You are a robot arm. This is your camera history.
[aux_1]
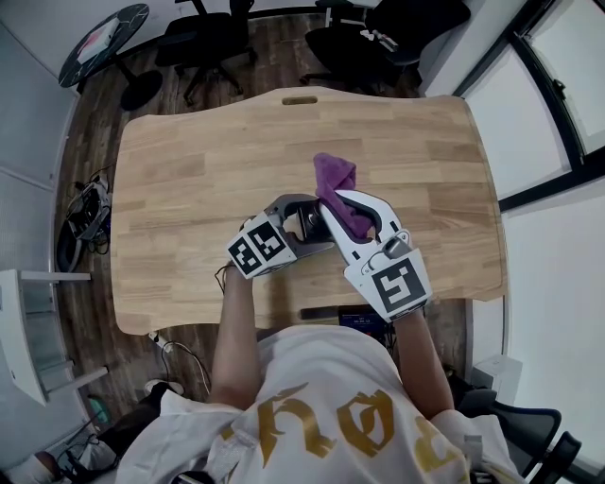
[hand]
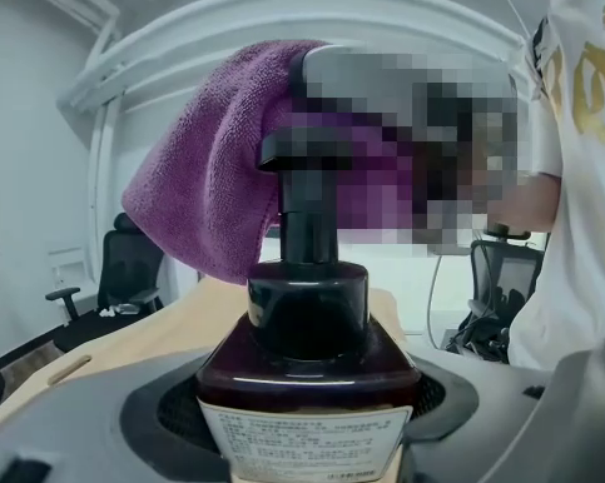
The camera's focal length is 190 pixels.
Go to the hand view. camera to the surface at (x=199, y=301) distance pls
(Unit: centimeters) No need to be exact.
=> 55 centimeters
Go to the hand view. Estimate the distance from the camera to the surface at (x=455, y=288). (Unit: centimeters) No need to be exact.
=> 133 centimeters
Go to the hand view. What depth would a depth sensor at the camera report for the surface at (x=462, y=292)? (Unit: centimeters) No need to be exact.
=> 133 centimeters
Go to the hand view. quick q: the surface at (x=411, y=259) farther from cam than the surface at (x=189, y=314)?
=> Yes
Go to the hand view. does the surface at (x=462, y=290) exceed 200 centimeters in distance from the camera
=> No
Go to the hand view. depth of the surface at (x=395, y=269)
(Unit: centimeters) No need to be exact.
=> 134 centimeters
